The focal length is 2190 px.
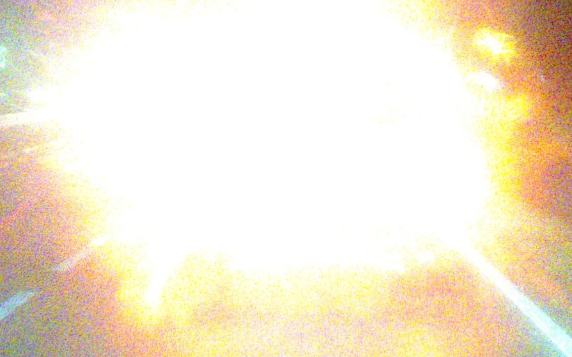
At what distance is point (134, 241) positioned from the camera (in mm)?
14438

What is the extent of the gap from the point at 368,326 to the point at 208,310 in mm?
1053

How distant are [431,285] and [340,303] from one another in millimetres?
609

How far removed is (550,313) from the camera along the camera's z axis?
46.9 ft

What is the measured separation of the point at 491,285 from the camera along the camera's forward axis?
1447cm

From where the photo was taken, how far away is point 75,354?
12042mm

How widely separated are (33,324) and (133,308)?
721 mm

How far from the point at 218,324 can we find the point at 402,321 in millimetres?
1218

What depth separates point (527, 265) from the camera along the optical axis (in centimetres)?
1765

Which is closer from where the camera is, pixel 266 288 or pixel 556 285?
pixel 266 288

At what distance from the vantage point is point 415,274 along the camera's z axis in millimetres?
14500

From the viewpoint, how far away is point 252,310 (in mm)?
14372

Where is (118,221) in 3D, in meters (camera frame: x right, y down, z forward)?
(-1.10, 0.28, 14.48)

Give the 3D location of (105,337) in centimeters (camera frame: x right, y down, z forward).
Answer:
(-103, 90, 1257)

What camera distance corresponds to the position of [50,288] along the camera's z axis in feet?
52.0

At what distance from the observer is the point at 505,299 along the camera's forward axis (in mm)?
14761

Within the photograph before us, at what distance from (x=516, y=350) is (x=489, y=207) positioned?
240 centimetres

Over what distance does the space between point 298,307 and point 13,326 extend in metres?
2.05

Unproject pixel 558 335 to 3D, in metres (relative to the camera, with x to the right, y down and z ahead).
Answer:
(1.66, 0.95, 13.25)

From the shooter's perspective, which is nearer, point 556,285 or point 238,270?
point 238,270
